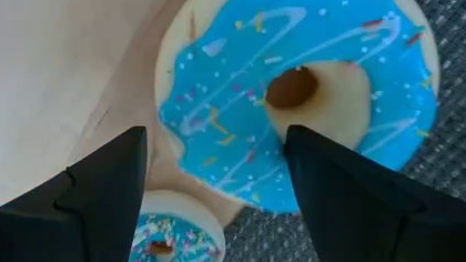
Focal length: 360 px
Straight-line range from the fingertips to the smaller blue donut @ column 168, row 242: 1.9 in.
Along the gripper's pointing direction, the cyan-iced donut @ column 301, row 89 lies ahead of the fingertips by 0.6 in.
Centering the claw on the cyan-iced donut @ column 301, row 89 means moving it 1.1 in right and 0.5 in up.
